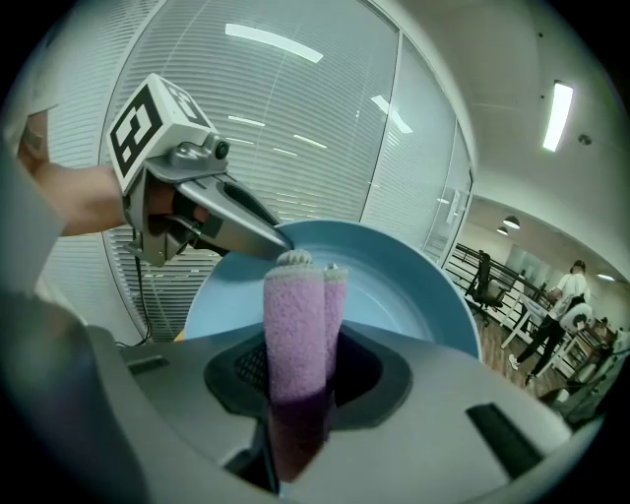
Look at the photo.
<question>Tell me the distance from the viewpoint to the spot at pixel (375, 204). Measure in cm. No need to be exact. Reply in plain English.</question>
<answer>The spot at pixel (375, 204) sits 74 cm from the camera.</answer>
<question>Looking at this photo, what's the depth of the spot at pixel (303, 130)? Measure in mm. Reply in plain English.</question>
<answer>From the viewpoint of this photo, the spot at pixel (303, 130) is 450 mm away.</answer>
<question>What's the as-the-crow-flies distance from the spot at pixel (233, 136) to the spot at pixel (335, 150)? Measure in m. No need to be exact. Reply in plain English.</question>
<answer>The real-world distance between the spot at pixel (233, 136) and the spot at pixel (335, 150) is approximately 0.38 m.</answer>
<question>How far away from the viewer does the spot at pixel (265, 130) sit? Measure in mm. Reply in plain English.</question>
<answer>The spot at pixel (265, 130) lies at roughly 397 mm from the camera.</answer>
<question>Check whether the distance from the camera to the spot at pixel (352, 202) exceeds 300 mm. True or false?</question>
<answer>true</answer>
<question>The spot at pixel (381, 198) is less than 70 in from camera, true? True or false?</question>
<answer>true</answer>
